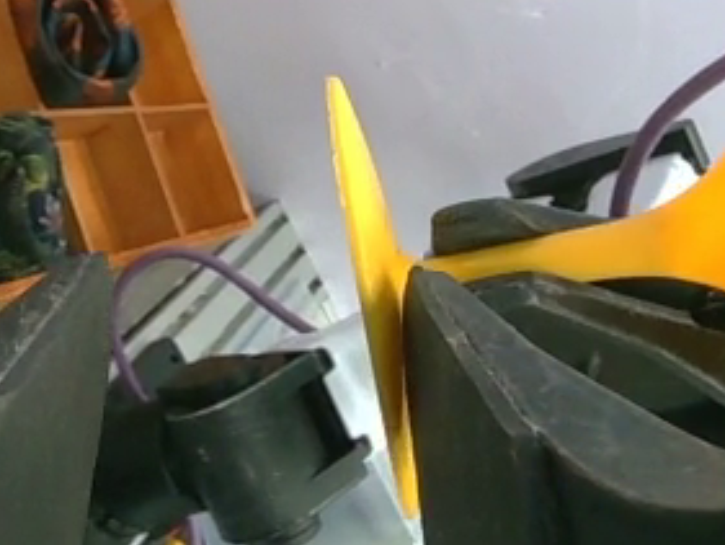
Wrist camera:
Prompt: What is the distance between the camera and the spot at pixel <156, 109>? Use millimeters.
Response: 621

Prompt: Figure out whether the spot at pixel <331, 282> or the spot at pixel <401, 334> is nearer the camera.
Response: spot at pixel <401, 334>

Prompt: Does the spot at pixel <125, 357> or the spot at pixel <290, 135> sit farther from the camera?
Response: spot at pixel <290, 135>

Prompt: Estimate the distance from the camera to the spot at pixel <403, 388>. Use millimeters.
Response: 146

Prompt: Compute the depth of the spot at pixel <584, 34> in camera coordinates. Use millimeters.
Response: 689

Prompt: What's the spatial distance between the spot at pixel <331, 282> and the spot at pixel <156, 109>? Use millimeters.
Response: 254

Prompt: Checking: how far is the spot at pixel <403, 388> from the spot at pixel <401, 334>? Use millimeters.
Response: 8

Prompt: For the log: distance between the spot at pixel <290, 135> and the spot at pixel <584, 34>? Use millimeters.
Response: 232

